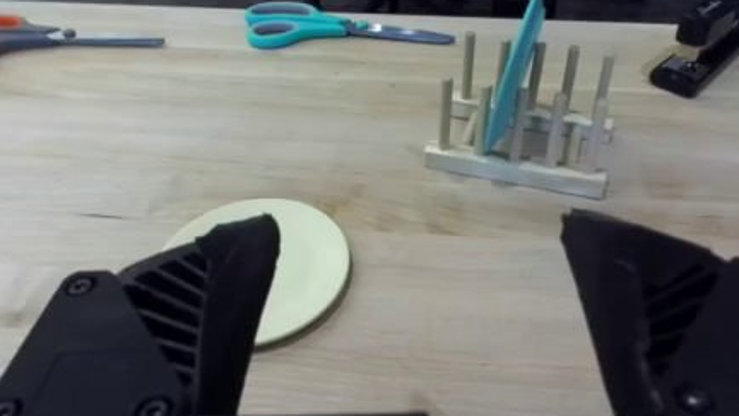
In terms of depth, which comes first from the camera: the spot at pixel x=575, y=348 or the spot at pixel x=86, y=120? -> spot at pixel x=575, y=348
Give the 3D distance separating the spot at pixel x=50, y=149 and the spot at pixel x=404, y=406. Use millimeters. Just the number. -> 339
How far off is the spot at pixel x=86, y=120 from the spot at pixel x=331, y=406? Use millimeters. Just the number. -> 330
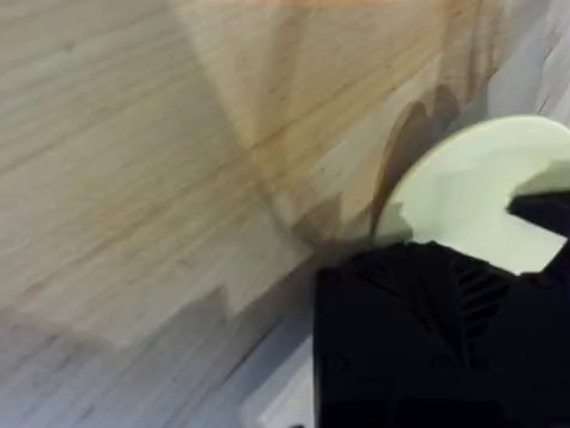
In terms of depth, which comes first from the camera: the spot at pixel x=562, y=36 or the spot at pixel x=521, y=171? -> spot at pixel x=521, y=171
Give the 3D distance separating the spot at pixel x=291, y=213 and the spot at pixel x=314, y=278. Use millimeters. Just the number. -> 36
How far off is the spot at pixel x=562, y=36 from the spot at pixel x=165, y=92? Use millimeters. Just the number. -> 435
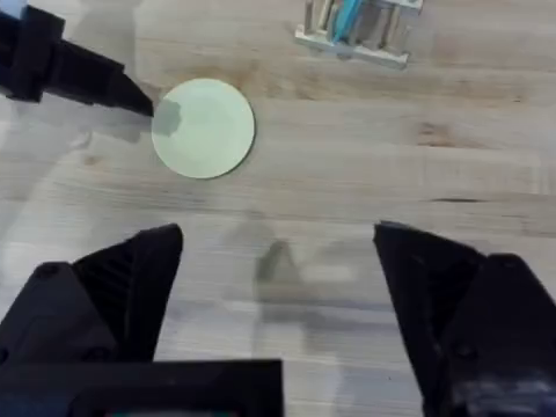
In terms of depth, which comes first from the camera: the spot at pixel x=405, y=85 or the spot at pixel x=75, y=93? -> spot at pixel x=75, y=93
Give the 3D distance separating the spot at pixel x=88, y=161 and the spot at pixel x=405, y=85. Use millimeters. Just the number. -> 366
How far off is the spot at pixel x=368, y=48 from the spot at pixel x=108, y=24? Use millimeters. Just the number. -> 305
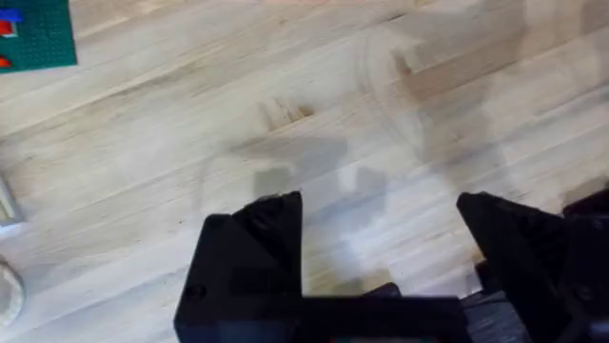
Give the 3D distance separating the spot at pixel x=442, y=158 and the spot at pixel x=521, y=90. Use millimeters. Just the number. -> 167
How far off is the spot at pixel x=366, y=50 from the spot at pixel x=533, y=196? Use millimeters. Just the number. -> 355
